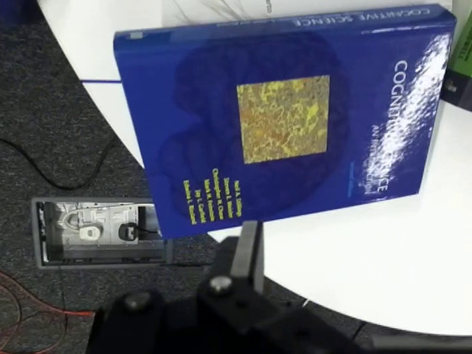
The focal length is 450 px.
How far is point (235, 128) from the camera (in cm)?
36.4
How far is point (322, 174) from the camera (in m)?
0.415
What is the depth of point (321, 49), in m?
0.340
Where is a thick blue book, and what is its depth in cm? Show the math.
Position in the image: (284, 104)
Edges: (137, 135), (437, 109)
Size in pixels = √((437 − 137)² + (135 − 109)²) = 301 px
True size ≈ 25.4 cm
Depth = focal length × true size / size in pixels = 450 × 25.4 / 301 = 38.0 cm
